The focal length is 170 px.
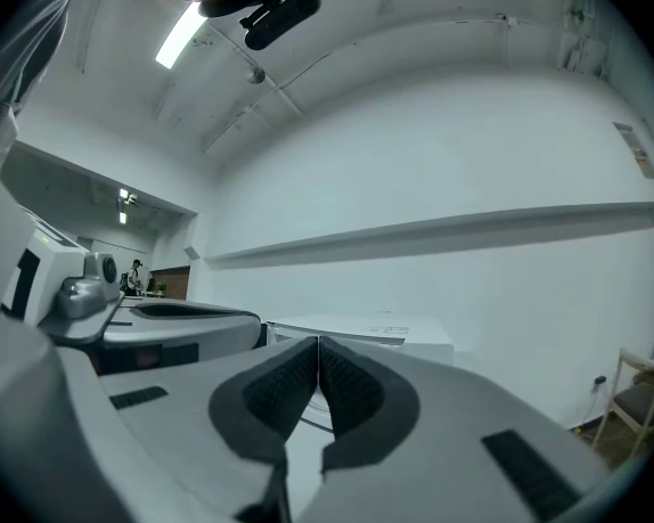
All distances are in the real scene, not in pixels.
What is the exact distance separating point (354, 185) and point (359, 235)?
1.137ft

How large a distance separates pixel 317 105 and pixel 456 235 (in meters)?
1.88

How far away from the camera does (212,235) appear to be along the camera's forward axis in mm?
1959

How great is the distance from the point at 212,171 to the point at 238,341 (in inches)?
118.35

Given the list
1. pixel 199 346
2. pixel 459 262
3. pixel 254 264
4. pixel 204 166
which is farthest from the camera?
pixel 204 166

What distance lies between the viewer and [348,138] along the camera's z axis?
3.929 ft

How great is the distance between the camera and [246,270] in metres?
1.70

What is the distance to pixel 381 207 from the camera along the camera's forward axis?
3.222ft

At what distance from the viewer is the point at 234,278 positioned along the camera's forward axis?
1.79 meters

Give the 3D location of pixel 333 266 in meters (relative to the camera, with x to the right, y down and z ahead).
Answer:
(0.045, 0.033, 1.234)

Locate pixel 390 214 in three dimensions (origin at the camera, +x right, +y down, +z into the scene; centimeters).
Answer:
(36.9, -26.9, 94.7)

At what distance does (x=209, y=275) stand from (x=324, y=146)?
2.08 metres

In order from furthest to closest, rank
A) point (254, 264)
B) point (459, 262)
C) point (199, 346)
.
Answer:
point (254, 264) > point (459, 262) > point (199, 346)

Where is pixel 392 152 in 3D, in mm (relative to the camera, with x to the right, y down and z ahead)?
(450, -733, 1000)

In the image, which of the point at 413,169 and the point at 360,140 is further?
the point at 360,140

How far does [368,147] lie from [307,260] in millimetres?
980

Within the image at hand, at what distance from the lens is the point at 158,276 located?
3.40 m

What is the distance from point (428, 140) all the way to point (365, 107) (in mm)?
716

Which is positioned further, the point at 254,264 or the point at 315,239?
the point at 254,264

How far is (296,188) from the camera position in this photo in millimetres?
1359

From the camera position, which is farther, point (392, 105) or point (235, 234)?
point (235, 234)

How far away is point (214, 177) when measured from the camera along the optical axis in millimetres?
2169

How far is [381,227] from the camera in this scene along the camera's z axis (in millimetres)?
977
